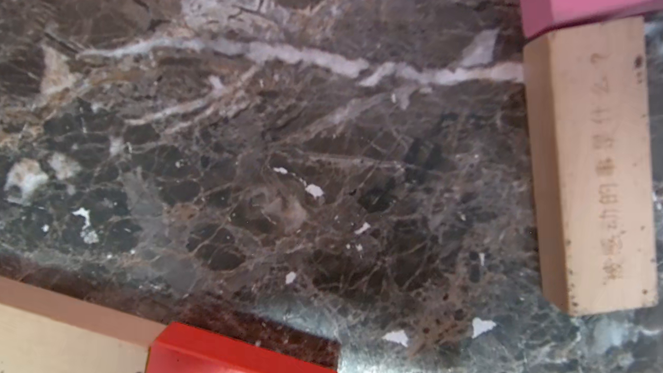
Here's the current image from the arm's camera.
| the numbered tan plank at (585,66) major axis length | 75 mm |
